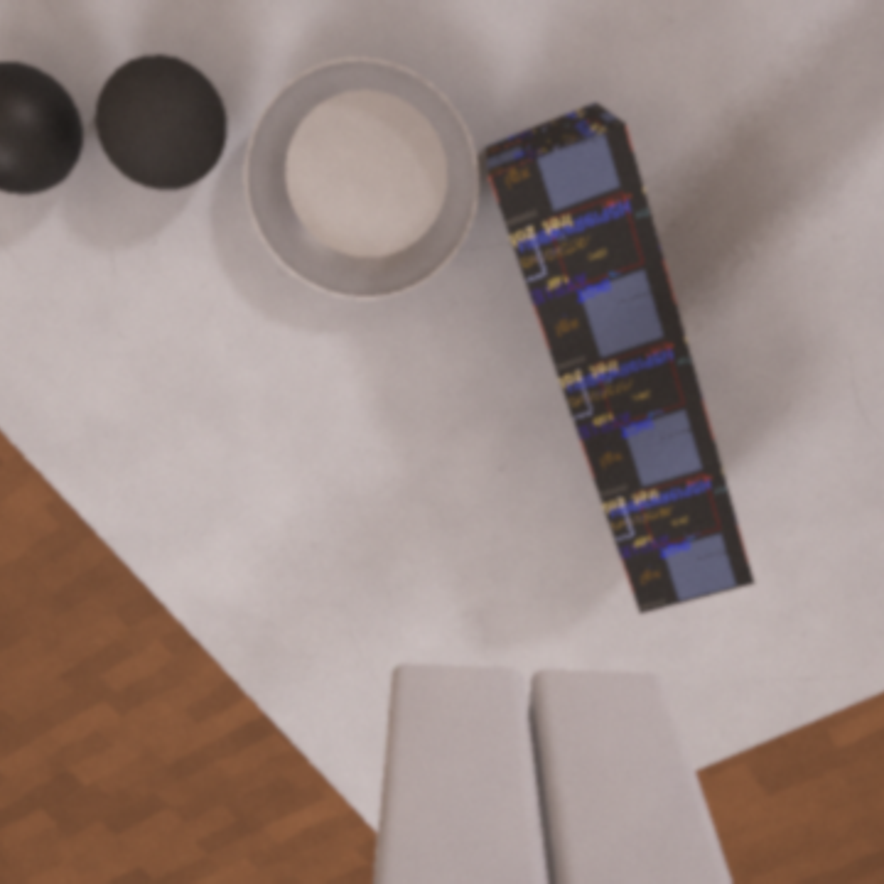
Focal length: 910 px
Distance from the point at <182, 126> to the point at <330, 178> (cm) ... 7.6 cm
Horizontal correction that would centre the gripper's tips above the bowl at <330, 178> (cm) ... 5.5 cm
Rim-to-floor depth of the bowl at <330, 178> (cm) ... 2.3 cm
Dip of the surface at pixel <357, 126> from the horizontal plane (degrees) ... 0°
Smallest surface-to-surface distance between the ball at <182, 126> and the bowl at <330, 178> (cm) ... 1.0 cm
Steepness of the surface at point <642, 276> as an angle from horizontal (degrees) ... 0°
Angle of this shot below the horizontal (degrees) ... 65°
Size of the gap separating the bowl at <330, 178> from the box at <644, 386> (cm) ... 0.4 cm
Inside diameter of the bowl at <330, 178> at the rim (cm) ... 10.2 cm
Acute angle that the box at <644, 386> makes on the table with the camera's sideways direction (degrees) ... 70°
